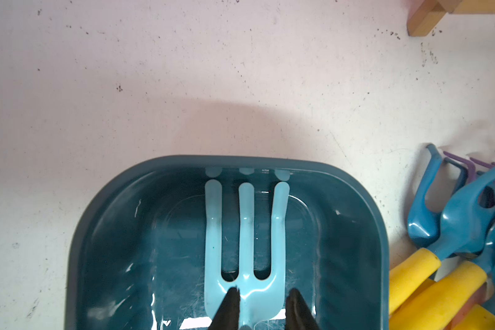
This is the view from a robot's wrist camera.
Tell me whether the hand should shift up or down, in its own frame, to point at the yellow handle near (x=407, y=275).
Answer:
down
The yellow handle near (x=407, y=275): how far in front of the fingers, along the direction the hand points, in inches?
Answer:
approximately 2.3 inches
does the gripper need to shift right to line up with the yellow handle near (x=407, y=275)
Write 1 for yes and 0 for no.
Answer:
1
